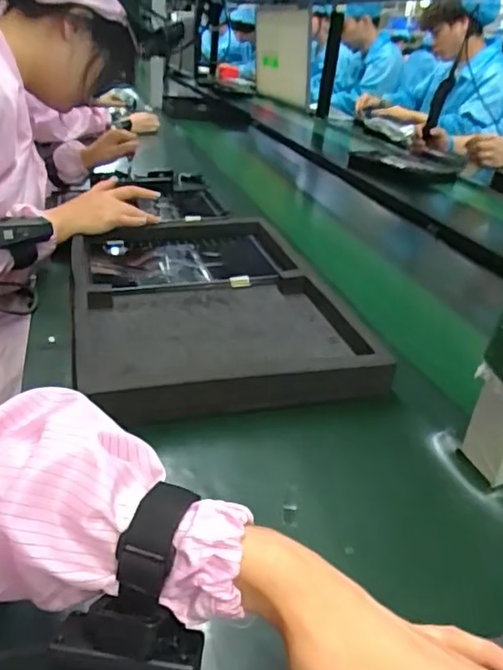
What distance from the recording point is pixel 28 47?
855 mm

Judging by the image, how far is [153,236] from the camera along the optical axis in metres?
0.821

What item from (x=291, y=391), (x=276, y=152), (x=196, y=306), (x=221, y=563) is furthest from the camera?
(x=276, y=152)

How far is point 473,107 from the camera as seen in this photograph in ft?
6.720

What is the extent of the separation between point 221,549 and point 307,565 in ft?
0.133

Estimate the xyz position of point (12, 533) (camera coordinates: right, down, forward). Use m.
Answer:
(-0.108, 0.089, 0.247)

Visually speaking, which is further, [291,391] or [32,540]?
[291,391]

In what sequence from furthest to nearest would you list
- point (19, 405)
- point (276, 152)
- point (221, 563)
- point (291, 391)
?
1. point (276, 152)
2. point (291, 391)
3. point (19, 405)
4. point (221, 563)

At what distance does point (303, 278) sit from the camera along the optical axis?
0.687 m

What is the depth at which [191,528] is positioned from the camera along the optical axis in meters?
0.256

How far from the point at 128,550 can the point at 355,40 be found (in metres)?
2.643

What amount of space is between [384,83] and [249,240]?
2028 millimetres

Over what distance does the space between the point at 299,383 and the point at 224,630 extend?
23.0 centimetres

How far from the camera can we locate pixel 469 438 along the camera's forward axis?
0.453 metres

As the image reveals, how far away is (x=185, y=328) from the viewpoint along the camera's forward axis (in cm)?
60.1

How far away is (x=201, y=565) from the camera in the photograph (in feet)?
0.823

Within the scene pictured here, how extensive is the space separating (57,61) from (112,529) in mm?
827

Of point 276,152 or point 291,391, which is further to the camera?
point 276,152

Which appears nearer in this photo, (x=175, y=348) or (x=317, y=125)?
(x=175, y=348)

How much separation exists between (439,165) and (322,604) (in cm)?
168.3

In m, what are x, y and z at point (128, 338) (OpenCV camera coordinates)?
(-0.132, 0.003, 0.591)

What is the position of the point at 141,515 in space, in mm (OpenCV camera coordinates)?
(-52, 85, 264)

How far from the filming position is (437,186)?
58.65 inches
